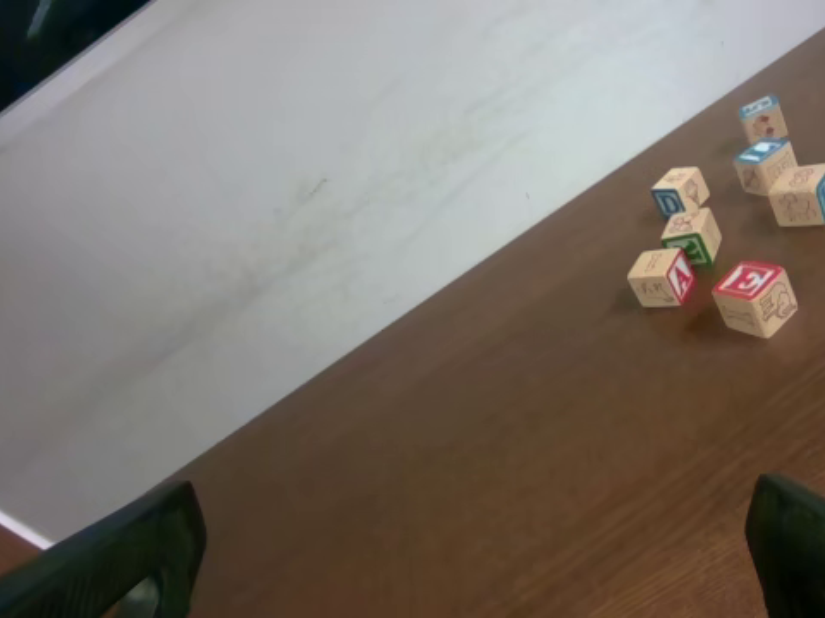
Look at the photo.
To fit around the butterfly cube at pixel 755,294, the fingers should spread 4.5 cm.
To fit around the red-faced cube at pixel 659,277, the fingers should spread 4.6 cm.
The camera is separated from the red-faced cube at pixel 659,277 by 37.6 cm.
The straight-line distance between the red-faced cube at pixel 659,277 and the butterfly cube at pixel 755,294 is 7.5 cm.
